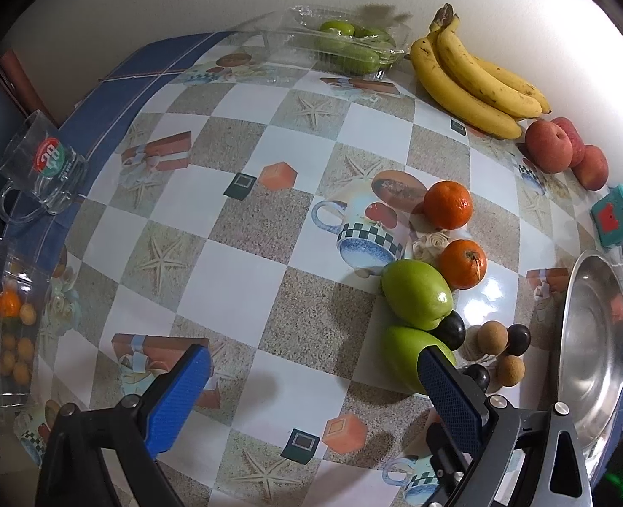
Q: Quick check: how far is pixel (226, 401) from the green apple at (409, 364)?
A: 124 millimeters
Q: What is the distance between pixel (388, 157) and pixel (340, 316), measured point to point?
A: 147 millimeters
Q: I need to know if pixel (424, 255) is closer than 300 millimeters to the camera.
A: yes
